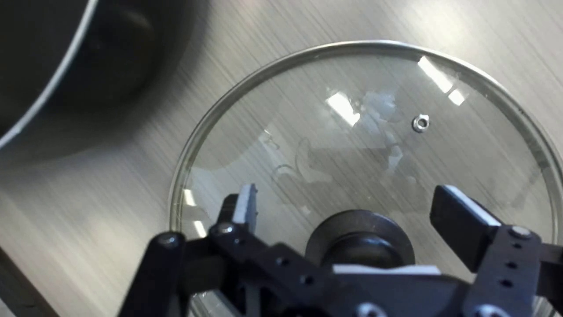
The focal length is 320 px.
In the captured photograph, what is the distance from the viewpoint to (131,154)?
8.94 inches

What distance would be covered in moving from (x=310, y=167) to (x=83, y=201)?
169 millimetres

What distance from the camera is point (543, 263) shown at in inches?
4.36

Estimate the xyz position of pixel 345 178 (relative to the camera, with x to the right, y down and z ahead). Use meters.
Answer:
(0.041, 0.012, 0.208)

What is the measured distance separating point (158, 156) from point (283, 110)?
0.305 ft

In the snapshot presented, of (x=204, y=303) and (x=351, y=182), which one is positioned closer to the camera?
(x=351, y=182)

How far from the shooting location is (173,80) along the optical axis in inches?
8.44

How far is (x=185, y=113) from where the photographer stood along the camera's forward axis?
21.7cm

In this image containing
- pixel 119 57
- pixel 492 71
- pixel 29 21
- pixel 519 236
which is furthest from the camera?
pixel 29 21

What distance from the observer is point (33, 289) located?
0.254m

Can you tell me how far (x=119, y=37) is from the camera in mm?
139

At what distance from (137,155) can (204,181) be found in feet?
0.169

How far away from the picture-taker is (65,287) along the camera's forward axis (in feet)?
0.826

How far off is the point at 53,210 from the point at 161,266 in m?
0.203

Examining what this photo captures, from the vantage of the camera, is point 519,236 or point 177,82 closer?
point 519,236

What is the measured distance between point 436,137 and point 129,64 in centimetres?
17.8

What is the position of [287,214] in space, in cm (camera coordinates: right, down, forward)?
(0.3, 3.7, 21.7)

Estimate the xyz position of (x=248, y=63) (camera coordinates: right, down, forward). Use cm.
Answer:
(-2.2, -6.2, 20.7)

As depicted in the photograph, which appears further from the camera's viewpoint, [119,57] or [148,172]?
[148,172]

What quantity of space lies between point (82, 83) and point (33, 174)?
0.517 ft

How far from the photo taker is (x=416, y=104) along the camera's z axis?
0.196 metres

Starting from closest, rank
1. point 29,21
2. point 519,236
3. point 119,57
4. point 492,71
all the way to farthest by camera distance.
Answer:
point 519,236
point 119,57
point 492,71
point 29,21

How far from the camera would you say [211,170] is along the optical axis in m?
0.220
